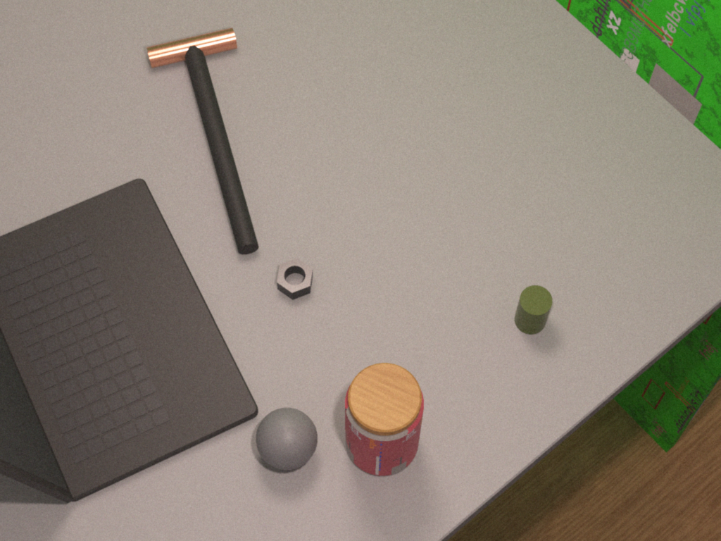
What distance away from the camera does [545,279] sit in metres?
1.601

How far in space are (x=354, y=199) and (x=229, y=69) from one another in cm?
24.3

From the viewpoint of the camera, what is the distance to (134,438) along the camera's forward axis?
1.501m

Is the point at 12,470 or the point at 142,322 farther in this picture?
the point at 142,322

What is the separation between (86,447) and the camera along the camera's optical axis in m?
1.496

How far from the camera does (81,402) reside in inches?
59.75

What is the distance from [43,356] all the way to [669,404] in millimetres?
1125

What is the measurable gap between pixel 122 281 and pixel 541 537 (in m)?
1.036

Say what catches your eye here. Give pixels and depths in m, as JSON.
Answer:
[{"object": "jar", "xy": [383, 418], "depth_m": 1.373}, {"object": "hammer", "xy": [212, 122], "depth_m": 1.660}]

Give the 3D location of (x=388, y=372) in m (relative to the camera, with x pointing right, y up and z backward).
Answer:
(0.028, -0.103, -1.395)

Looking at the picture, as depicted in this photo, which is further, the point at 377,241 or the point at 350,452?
the point at 377,241

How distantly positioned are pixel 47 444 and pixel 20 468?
128mm

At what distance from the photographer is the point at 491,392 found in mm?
1540

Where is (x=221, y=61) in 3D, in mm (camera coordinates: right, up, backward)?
(-175, 263, -1728)

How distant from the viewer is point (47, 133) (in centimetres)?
168.1

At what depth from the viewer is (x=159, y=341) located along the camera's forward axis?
1.551 metres

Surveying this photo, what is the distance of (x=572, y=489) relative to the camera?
2.356m

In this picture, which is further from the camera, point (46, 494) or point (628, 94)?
point (628, 94)
